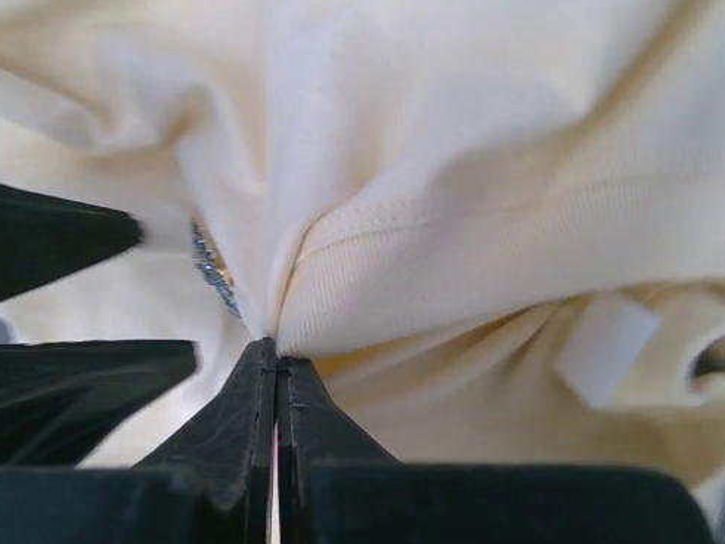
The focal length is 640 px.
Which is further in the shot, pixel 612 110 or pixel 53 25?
pixel 53 25

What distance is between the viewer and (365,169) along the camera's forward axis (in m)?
0.152

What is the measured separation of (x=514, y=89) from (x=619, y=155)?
0.028 metres

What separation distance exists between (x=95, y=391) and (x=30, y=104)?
0.435 ft

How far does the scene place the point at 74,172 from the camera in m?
0.247

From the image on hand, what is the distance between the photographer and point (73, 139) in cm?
23.9

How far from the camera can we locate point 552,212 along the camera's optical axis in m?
0.151

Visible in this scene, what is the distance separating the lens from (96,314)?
0.258 meters

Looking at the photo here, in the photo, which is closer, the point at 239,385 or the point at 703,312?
the point at 239,385

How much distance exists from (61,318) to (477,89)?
203 millimetres

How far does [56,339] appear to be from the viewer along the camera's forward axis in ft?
0.874

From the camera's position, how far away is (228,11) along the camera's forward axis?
222 mm

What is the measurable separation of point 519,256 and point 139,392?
10.9 cm

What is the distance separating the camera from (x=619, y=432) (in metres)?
0.174

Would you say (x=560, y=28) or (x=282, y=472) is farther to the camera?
(x=560, y=28)

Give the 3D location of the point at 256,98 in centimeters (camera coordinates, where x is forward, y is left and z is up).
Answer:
(21.6, 3.7, 5.9)

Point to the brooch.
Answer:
(211, 271)

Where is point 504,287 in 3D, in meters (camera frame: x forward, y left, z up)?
(0.152, -0.032, -0.004)
